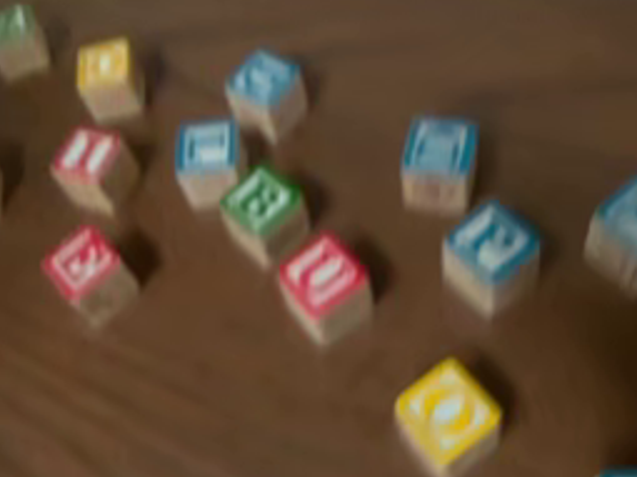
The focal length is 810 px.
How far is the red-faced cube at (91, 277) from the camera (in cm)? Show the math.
True size ~ 4.0 cm
Edges: (66, 243), (117, 311)
Apparent size = sqrt((117 - 66)**2 + (311 - 243)**2) = 85 px
Distance from the camera = focal length * true size / apparent size = 810 * 4.0 / 85 = 38.1 cm
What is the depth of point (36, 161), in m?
0.463
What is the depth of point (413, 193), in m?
0.386
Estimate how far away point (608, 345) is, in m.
0.337
